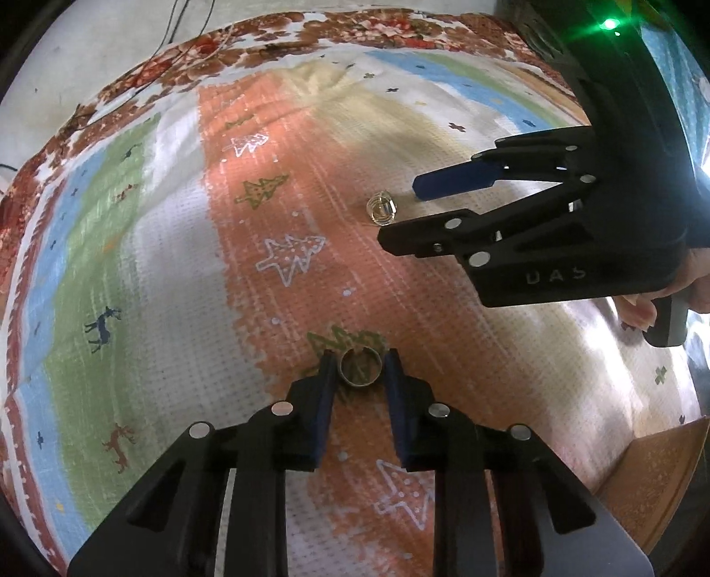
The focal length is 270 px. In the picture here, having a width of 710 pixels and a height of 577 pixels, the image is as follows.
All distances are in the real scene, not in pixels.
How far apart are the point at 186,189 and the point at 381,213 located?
0.516ft

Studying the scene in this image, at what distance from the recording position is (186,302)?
5.21 inches

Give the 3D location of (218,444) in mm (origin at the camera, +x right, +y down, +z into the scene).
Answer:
(-41, 44, 62)

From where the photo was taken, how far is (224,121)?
23.1 cm

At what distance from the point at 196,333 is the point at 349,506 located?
11.2 cm

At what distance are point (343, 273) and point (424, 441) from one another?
97 millimetres

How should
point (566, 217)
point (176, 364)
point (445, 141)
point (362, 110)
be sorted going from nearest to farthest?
point (566, 217) < point (176, 364) < point (445, 141) < point (362, 110)

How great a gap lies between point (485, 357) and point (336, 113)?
253 millimetres

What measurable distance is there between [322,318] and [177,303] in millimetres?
87

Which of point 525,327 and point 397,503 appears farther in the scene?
point 525,327

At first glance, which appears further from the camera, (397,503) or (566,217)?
(397,503)

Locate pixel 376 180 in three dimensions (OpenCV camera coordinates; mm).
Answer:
(11, -78, 178)

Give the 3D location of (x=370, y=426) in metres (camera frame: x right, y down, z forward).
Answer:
(0.005, 0.057, 0.107)

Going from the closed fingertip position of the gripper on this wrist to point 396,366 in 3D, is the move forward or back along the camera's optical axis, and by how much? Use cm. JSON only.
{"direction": "back", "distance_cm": 2.7}

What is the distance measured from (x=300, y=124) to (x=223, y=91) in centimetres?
20.1

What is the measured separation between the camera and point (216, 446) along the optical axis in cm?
6.0

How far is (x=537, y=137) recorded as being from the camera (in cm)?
11.2

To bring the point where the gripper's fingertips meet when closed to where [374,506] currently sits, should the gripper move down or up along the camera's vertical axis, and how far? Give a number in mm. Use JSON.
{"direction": "down", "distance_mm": 54}

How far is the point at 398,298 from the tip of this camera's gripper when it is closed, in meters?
0.038

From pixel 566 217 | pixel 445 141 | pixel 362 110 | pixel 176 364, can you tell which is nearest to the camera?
pixel 566 217

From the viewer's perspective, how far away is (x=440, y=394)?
0.376ft

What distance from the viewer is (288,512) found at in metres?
0.084

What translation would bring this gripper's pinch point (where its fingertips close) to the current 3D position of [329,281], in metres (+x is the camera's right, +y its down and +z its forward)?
(-0.015, -0.041, 0.011)

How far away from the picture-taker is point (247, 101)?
252 mm

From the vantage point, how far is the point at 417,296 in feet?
0.454

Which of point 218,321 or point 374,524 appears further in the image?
point 218,321

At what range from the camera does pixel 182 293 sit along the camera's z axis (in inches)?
5.32
